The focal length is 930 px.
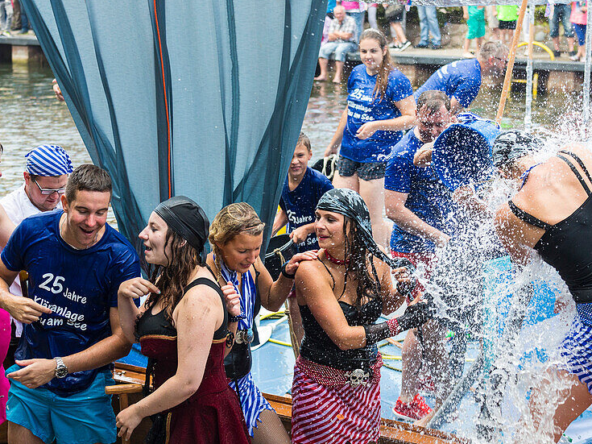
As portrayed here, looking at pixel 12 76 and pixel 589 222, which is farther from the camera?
pixel 12 76

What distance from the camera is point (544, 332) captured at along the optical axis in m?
4.13

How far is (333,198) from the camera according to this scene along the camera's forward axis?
363 centimetres

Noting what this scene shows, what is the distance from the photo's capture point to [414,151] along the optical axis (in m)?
5.05

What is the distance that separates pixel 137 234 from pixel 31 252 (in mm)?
596

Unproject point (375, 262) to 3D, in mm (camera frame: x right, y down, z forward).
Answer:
(319, 161, 3689)

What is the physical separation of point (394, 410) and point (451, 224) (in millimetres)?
1082

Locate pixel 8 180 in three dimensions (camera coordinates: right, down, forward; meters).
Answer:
(-3.62, -0.52, 11.86)

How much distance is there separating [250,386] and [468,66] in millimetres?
3048

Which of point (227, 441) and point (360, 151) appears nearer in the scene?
point (227, 441)

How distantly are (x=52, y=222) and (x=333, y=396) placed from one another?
50.0 inches

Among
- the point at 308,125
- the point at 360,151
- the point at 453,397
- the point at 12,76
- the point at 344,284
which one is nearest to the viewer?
the point at 344,284

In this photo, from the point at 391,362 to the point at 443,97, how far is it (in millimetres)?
1603

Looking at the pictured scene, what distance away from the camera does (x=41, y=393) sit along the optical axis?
11.6 feet

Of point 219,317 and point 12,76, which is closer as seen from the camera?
point 219,317

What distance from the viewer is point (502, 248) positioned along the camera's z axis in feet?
13.6

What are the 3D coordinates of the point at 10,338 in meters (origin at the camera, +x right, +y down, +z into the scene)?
(-1.21, 0.49, 3.97)

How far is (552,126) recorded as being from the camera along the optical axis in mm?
12888

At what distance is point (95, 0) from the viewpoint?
3855 mm

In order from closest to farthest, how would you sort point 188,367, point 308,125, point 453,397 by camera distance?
point 188,367
point 453,397
point 308,125

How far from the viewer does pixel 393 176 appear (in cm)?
509

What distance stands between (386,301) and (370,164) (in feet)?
9.40

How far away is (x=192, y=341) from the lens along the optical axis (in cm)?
306
